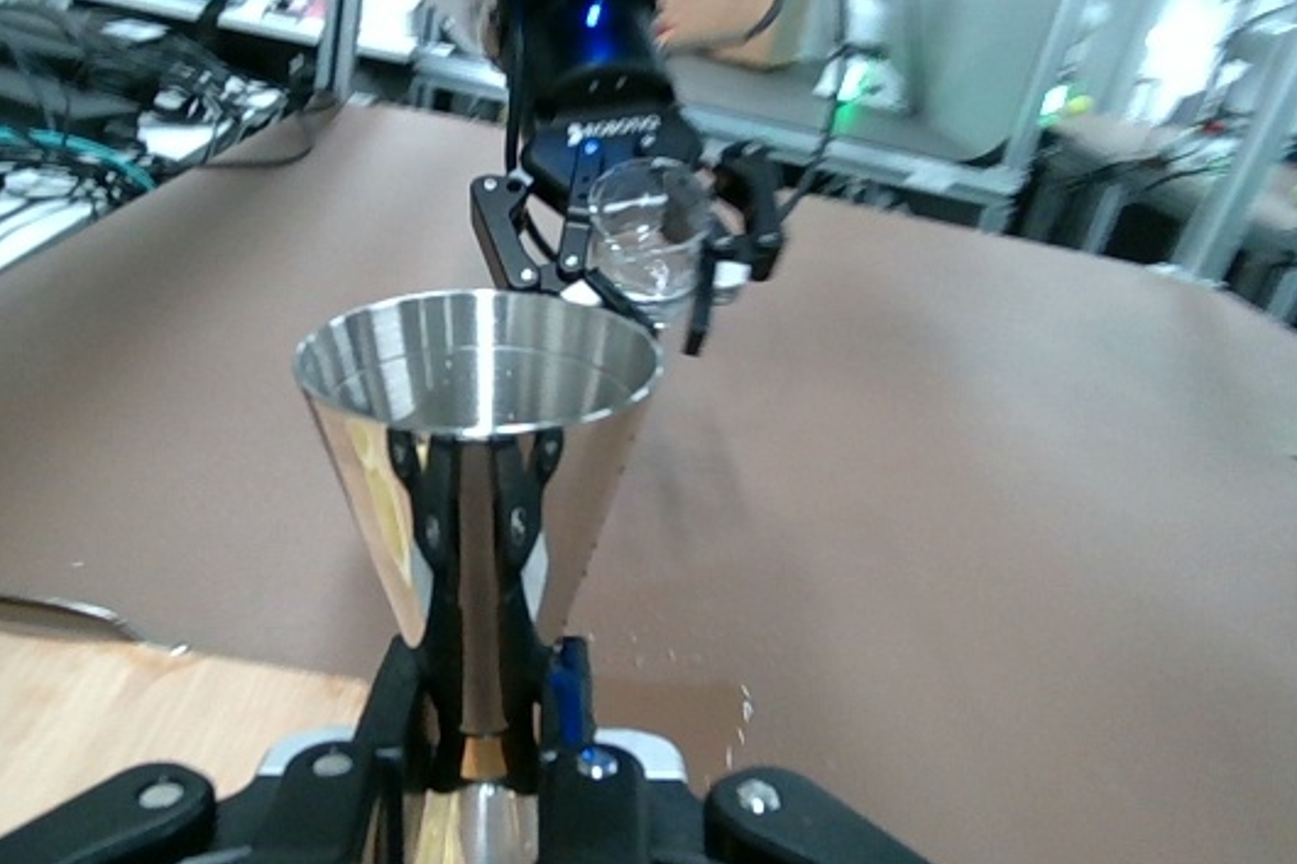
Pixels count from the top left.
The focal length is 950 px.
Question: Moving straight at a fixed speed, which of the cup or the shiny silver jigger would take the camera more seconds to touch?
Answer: The cup

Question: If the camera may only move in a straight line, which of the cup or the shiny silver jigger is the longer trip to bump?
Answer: The cup

